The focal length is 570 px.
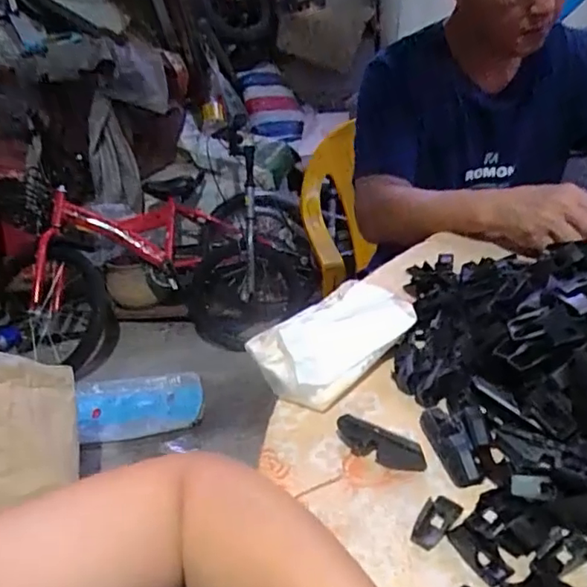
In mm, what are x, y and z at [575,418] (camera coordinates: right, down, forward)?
(194, 86, 383)

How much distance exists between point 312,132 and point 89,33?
38.37 inches

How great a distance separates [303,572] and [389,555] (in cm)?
8.4

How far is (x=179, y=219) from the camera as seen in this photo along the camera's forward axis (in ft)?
6.495

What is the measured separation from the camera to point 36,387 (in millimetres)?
1206

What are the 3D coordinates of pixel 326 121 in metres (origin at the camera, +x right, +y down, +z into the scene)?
(0.145, -0.741, 2.470)

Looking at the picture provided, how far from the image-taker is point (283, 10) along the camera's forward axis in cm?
257.5

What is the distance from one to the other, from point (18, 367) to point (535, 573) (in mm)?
1139

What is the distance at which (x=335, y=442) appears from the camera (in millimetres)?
431

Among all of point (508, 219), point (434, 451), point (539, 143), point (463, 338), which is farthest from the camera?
point (539, 143)

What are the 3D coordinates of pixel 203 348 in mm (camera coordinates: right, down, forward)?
(-307, 189, 1943)

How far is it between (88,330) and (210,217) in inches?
21.85

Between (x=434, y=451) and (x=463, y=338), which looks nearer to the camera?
(x=434, y=451)

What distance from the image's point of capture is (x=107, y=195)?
1.992m

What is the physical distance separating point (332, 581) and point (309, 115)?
233.7 cm

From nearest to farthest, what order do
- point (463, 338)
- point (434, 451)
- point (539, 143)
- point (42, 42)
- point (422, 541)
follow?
1. point (422, 541)
2. point (434, 451)
3. point (463, 338)
4. point (539, 143)
5. point (42, 42)

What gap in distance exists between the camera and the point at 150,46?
1.876m

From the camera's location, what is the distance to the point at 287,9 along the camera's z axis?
253.8 cm

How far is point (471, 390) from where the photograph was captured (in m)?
0.421

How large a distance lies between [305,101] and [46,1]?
1.032 meters

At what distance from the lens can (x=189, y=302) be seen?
196.6 cm

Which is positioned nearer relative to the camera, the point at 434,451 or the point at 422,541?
the point at 422,541

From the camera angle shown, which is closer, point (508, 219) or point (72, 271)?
point (508, 219)
